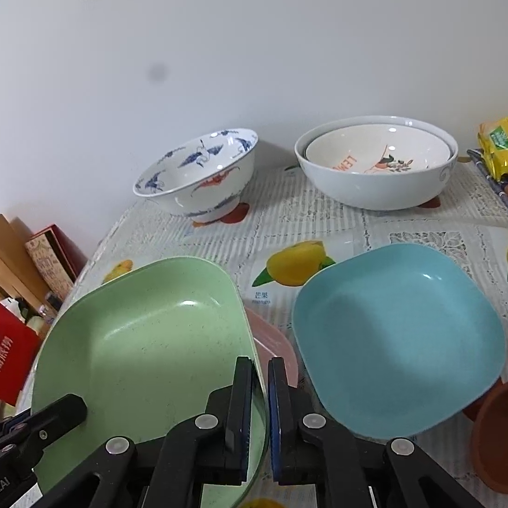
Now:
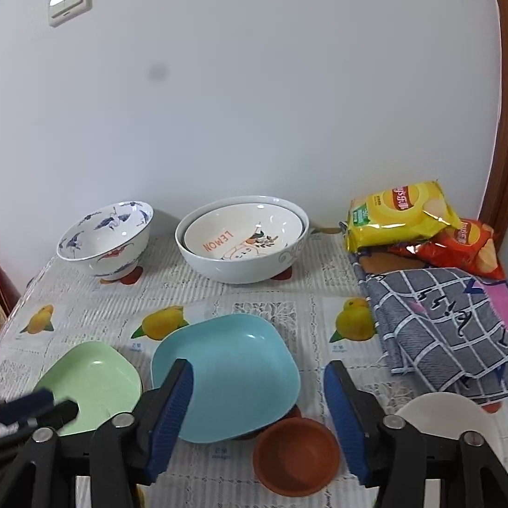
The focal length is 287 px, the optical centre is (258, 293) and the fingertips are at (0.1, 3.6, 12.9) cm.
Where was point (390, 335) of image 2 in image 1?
out of view
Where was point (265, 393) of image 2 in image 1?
[462, 350]
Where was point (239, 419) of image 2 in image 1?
[439, 388]
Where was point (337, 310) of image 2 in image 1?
[505, 243]
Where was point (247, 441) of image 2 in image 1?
[455, 419]
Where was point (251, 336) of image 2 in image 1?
[426, 276]
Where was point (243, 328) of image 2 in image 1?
[412, 265]
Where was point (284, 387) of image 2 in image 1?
[486, 340]
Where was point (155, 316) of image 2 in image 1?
[283, 255]
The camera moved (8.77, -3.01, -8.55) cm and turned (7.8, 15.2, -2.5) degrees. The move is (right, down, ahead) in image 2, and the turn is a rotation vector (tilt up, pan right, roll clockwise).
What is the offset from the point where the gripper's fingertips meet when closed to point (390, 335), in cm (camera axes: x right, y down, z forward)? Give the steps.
In image 1: out of view, so can't triangulate
Estimated depth ≈ 28.9 cm
Right of the camera ≈ 14.4 cm
Down from the camera ≈ 4.6 cm
Offset = (right, down, depth) - fingertips = (14.4, 4.6, 28.9) - (0.1, 3.6, 12.9) = (14.3, 1.0, 16.0) cm
Would the fingertips close on that exact spot? no
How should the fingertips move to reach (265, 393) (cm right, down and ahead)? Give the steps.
In image 1: (462, 350)
Lens distortion: too large to triangulate
Estimated depth ≈ 27.5 cm
Right of the camera ≈ 0.7 cm
Down from the camera ≈ 10.0 cm
Offset = (right, down, depth) - fingertips = (0.7, 10.0, 27.5) - (0.1, 3.6, 12.9) = (0.6, 6.4, 14.6) cm
Would the fingertips close on that exact spot? no
